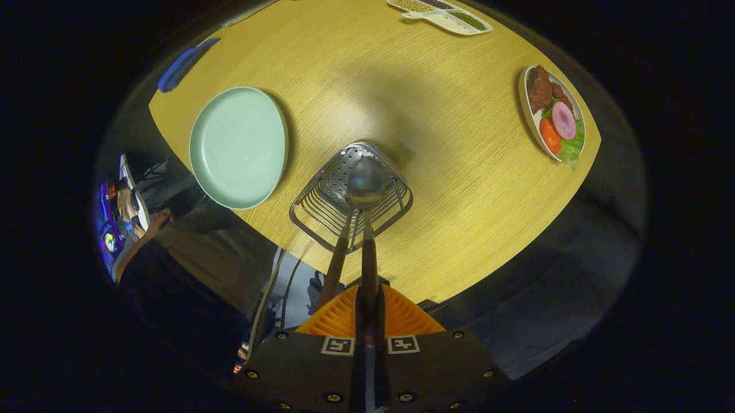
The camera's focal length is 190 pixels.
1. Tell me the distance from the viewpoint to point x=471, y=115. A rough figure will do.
It's roughly 183 mm from the lens.
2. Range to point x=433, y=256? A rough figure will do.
307 mm.
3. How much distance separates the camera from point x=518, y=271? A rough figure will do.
Point x=518, y=271 sits about 317 mm away.
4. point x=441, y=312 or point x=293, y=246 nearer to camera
Going with point x=293, y=246.
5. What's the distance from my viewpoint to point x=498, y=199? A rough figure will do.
Its depth is about 238 mm.
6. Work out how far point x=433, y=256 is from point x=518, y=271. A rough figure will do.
approx 241 mm
